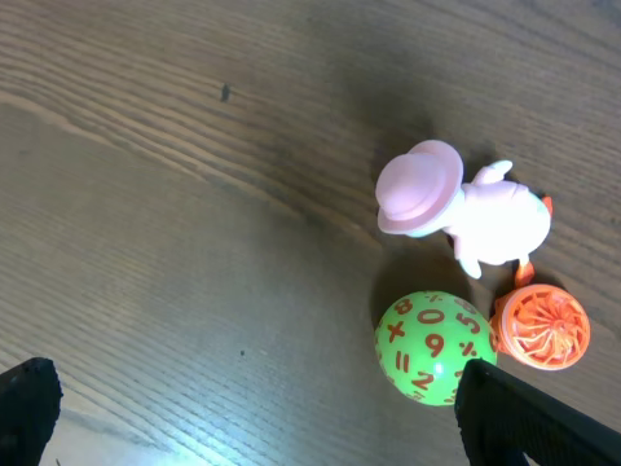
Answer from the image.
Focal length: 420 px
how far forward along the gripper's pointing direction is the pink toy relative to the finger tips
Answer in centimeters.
About 16.6 centimetres.
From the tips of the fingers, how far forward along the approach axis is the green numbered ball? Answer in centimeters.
About 10.9 centimetres.
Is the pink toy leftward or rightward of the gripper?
Right.
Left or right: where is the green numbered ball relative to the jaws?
Right.
